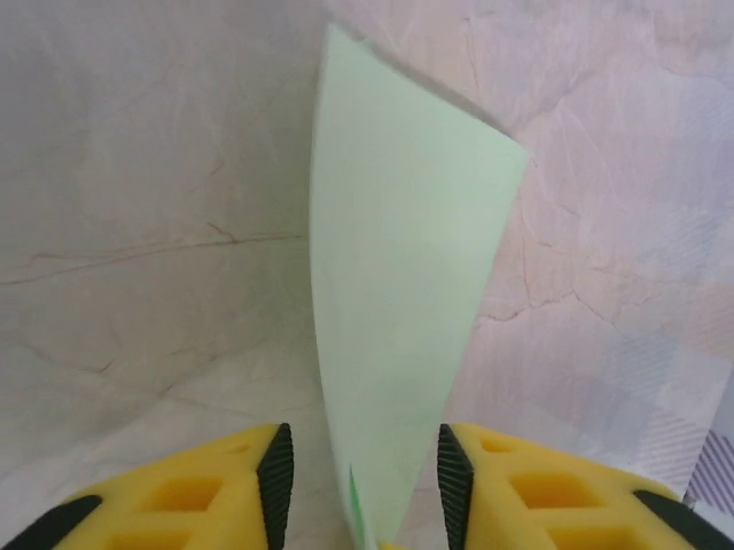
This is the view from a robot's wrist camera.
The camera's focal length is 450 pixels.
Prompt: Is the paper seen at (401, 287) beyond where the jaws end up after a 2 centimeters advance along their pointing direction?
Response: Yes.

Prompt: to reach the paper seen at (401, 287) do the jaws go right?
Response: Yes.

